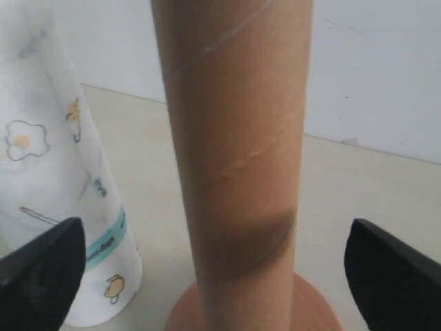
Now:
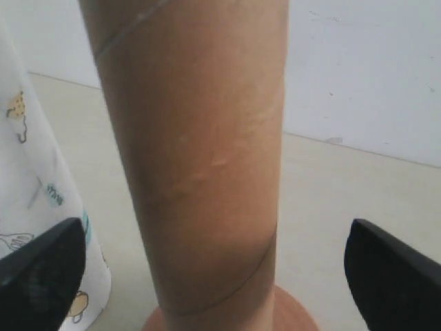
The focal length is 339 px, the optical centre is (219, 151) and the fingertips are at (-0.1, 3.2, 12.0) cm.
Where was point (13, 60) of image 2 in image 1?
[70, 72]
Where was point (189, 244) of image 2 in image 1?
[225, 220]
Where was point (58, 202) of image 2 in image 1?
[103, 194]
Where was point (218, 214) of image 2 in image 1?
[252, 195]
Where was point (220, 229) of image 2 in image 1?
[252, 208]
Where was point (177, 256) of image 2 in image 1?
[215, 230]
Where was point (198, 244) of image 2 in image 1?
[233, 220]
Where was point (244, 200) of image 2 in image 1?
[272, 183]
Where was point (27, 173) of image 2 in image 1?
[79, 169]
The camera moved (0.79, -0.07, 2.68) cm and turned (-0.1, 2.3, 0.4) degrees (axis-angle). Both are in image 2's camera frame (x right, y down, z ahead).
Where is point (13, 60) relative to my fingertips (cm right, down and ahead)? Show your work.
In image 1: (70, 72)
Lens distortion: small
With the camera's turn undone = (70, 72) rotated by (0.1, -2.3, -0.4) degrees = (53, 71)
Disparity in x = 53 - 13 = 40 px
Pixels from centre = 53 - 219 = -166 px
Depth = (focal length * move right - pixels from centre * move ahead) / disparity = (339 * 0.79 - (-166) * 2.68) / 40 = (267.81 - (-444.88)) / 40 = 712.69 / 40 = 17.8 cm
Right of the camera = (x - centre x) * depth / focal length = (13 - 219) * 17.8 / 339 = -10.8 cm
Down from the camera = (y - centre y) * depth / focal length = (60 - 151) * 17.8 / 339 = -4.8 cm
Offset = (right, down, depth) - fingertips = (-10.8, -4.8, 17.8) - (-0.1, 3.2, 12.0) = (-10.7, -8.0, 5.8) cm
Is that point where the fingertips would close? no
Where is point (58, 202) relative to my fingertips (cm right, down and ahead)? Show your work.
In image 1: (103, 194)
Lens distortion: small
With the camera's turn undone = (103, 194) rotated by (0.1, -2.3, -0.4) degrees = (88, 195)
Disparity in x = 88 - 58 = 30 px
Pixels from centre = 88 - 219 = -131 px
Depth = (focal length * move right - pixels from centre * move ahead) / disparity = (339 * 0.79 - (-131) * 2.68) / 30 = (267.81 - (-351.08)) / 30 = 618.89 / 30 = 20.6 cm
Right of the camera = (x - centre x) * depth / focal length = (58 - 219) * 20.6 / 339 = -9.8 cm
Down from the camera = (y - centre y) * depth / focal length = (202 - 151) * 20.6 / 339 = 3.1 cm
Offset = (right, down, depth) - fingertips = (-9.8, 3.1, 20.6) - (-0.1, 3.2, 12.0) = (-9.7, -0.1, 8.6) cm
Is that point where the fingertips would close? no
